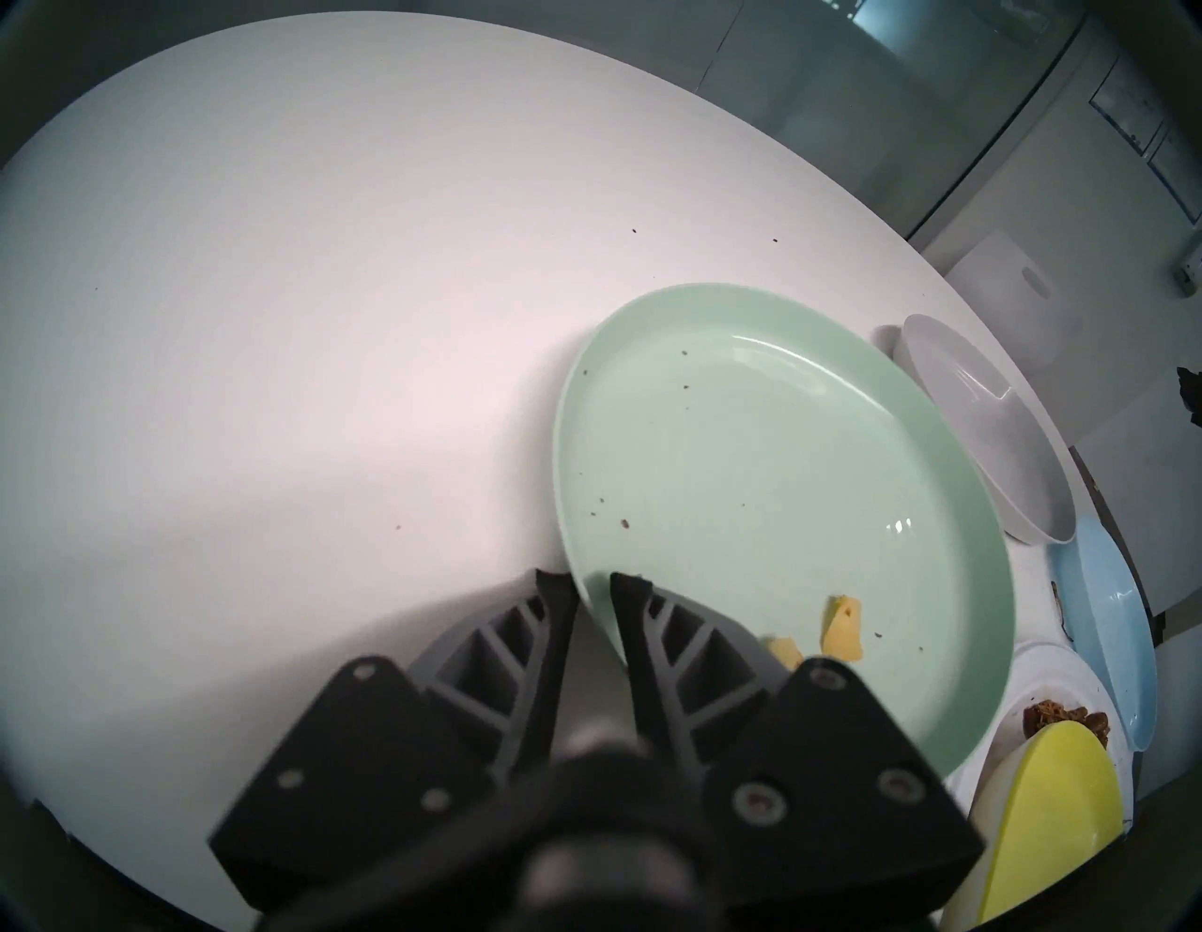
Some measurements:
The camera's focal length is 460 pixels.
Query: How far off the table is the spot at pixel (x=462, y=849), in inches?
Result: 2 in.
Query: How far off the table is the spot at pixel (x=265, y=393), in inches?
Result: 0 in.
